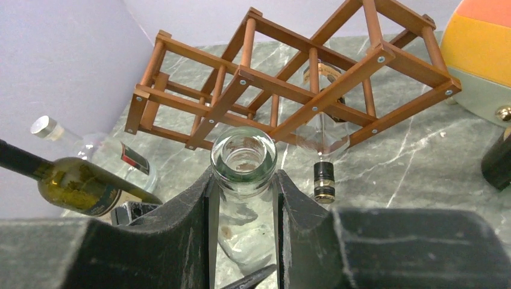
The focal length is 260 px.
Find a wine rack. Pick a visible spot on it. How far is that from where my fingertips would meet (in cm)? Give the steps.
Where the fingertips would meet: at (250, 176), depth ≈ 14.9 cm
Wine rack: at (387, 54), depth ≈ 26.3 cm
Ahead = object depth - fingertip depth = 26.3 - 14.9 = 11.4 cm
Right of the fingertips ≈ 13.5 cm
Down from the fingertips ≈ -10.9 cm
Distance = √(ahead² + right² + down²) = √(11.4² + 13.5² + (-10.9)²) = 20.8 cm
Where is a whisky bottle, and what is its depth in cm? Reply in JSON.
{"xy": [243, 152], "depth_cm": 12.9}
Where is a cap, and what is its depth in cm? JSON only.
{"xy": [43, 126], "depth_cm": 39.0}
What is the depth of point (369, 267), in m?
0.03
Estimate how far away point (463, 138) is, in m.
0.42
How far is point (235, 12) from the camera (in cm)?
65.7
